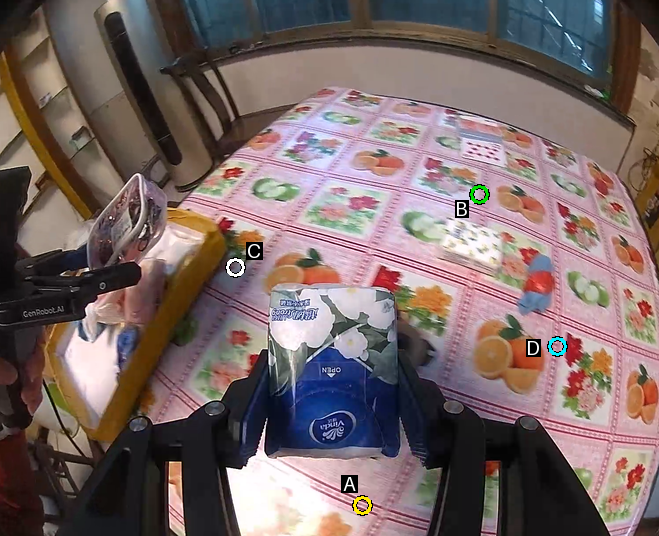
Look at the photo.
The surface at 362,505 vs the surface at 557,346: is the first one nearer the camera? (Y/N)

Y

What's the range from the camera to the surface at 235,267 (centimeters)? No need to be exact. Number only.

33

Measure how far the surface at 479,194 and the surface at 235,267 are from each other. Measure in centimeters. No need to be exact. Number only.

36

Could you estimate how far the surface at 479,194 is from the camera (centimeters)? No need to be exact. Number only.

35

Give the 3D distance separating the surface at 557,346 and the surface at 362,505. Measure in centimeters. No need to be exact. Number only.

26

